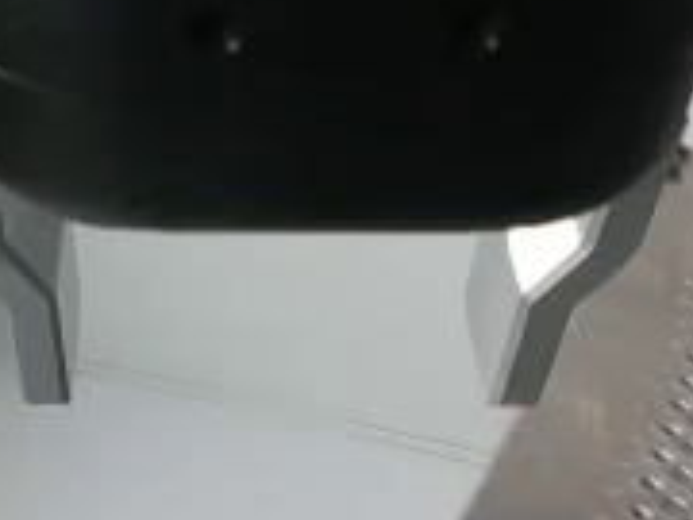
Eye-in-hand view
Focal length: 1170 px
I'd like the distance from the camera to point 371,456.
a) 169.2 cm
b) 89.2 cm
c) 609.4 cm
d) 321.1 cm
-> a)
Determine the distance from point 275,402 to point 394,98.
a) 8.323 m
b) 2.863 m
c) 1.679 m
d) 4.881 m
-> c)
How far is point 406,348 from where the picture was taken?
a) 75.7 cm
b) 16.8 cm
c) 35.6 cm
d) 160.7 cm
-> d)
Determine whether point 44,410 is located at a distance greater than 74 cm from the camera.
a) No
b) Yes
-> b)
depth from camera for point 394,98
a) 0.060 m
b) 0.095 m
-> b)
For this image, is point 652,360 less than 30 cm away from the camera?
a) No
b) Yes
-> a)
